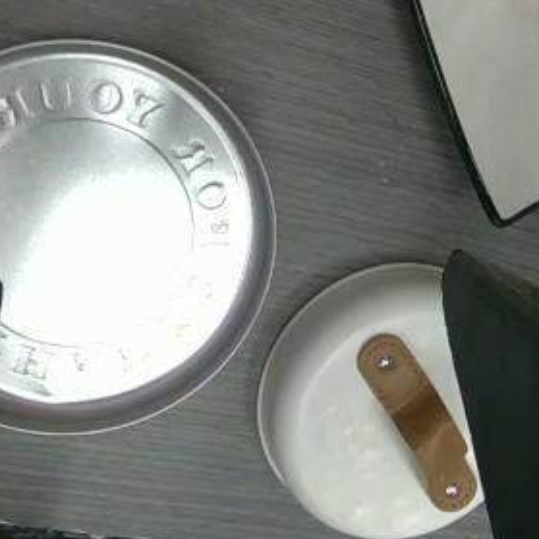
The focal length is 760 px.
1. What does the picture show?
A close view from above of a round silver metal item with raised lettering, a round white lid with a brown strap handle, and part of a white item with a dark rim on a grey wood-grain surface.
2. The brown strap seen at <385, 398> — how wide is it in reality in cm?
1.8
3. How far would I have to move to get from the flat steel disc lid seen at <66, 230> to the object seen at <520, 97> in a straight line in cm?
16.9
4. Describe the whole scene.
A grey wood-grain surface is seen from above, with a shiny round metal item with raised letters on the left and a round white lid with a brown strap handle at the lower right. Part of a white object with a dark rim is visible at the top right. A black shape, probably part of the gripper, comes in from the right edge and covers part of the white lid.
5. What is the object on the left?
It is a round, shiny silver metal lid or tin with raised lettering around its edge.
